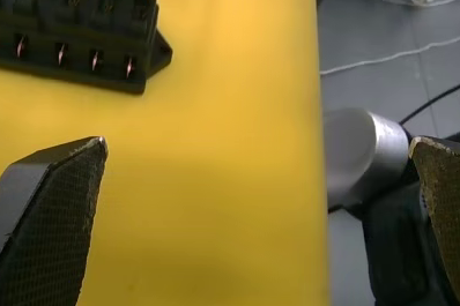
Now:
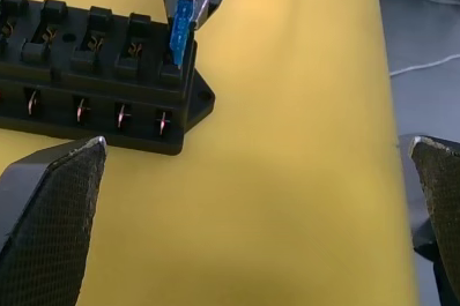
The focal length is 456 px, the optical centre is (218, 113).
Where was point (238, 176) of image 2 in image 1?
[189, 112]
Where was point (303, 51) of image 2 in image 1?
[248, 20]
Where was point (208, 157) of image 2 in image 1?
[165, 97]
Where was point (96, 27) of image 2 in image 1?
out of view
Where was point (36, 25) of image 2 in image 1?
out of view
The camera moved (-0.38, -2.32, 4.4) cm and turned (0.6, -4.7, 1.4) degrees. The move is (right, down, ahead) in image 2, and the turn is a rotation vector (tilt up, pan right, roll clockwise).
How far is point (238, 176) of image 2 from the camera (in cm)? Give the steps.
Match in image 1: (189, 112)
Lens distortion: small
With the camera's turn undone = (189, 112) rotated by (-0.6, 4.7, -1.4) degrees = (226, 117)
Shift in y = 117 - 176 = -59 px
Pixels from centre = 117 - 113 = 4 px
Depth = (focal length * move down - pixels from centre * move ahead) / shift = (456 * (-2.32) - 4 * 4.4) / (-59) = (-1057.92 - 17.6) / (-59) = -1075.52 / (-59) = 18.2 cm
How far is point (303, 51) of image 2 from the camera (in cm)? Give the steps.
Match in image 1: (248, 20)
Lens distortion: small
With the camera's turn undone = (248, 20) rotated by (-0.6, 4.7, -1.4) degrees = (284, 23)
Shift in y = 23 - 51 = -28 px
Pixels from centre = 23 - 113 = -90 px
Depth = (focal length * move down - pixels from centre * move ahead) / shift = (456 * (-2.32) - (-90) * 4.4) / (-28) = (-1057.92 - (-396)) / (-28) = -661.92 / (-28) = 23.6 cm
